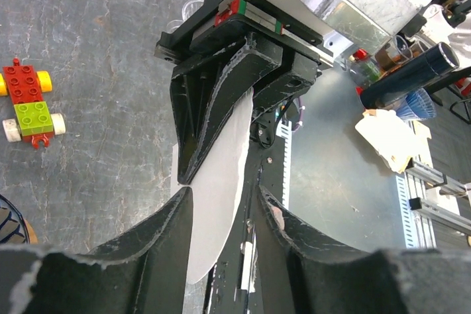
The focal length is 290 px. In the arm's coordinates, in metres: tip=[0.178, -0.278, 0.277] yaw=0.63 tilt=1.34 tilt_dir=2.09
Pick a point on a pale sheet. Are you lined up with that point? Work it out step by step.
Pale sheet: at (216, 185)
Going straight down, the gripper lands at: (132, 250)
Gap right in the image ≈ 0.009 m
Gap up in the image ≈ 0.014 m
Image right, in the arm's axes = (cos(yaw), sin(yaw)) = (cos(0.63), sin(0.63)) = (0.808, 0.589)
Image up, in the arm's axes = (-sin(yaw), cos(yaw)) = (-0.589, 0.808)
Move = gap right · image right + gap up · image up = 0.009 · (0.808, 0.589) + 0.014 · (-0.589, 0.808) = (-0.001, 0.017) m
Target = tip + move = (0.178, -0.278) + (-0.001, 0.017) = (0.177, -0.261) m
Distance to move = √((-0.001)² + 0.017²) = 0.017 m
Lined up (within 0.02 m)? 0.017 < 0.02, so yes
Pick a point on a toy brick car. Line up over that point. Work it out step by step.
Toy brick car: at (21, 83)
Going straight down, the gripper lands at: (132, 250)
Gap right in the image ≈ -0.163 m
Gap up in the image ≈ 0.184 m
Image right, in the arm's axes = (cos(yaw), sin(yaw)) = (cos(0.63), sin(0.63)) = (0.808, 0.589)
Image up, in the arm's axes = (-sin(yaw), cos(yaw)) = (-0.589, 0.808)
Move = gap right · image right + gap up · image up = -0.163 · (0.808, 0.589) + 0.184 · (-0.589, 0.808) = (-0.240, 0.053) m
Target = tip + move = (0.178, -0.278) + (-0.240, 0.053) = (-0.062, -0.225) m
Distance to move = √((-0.240)² + 0.053²) = 0.246 m
Already lined up (within 0.02 m)? 0.246 ≥ 0.02, so no
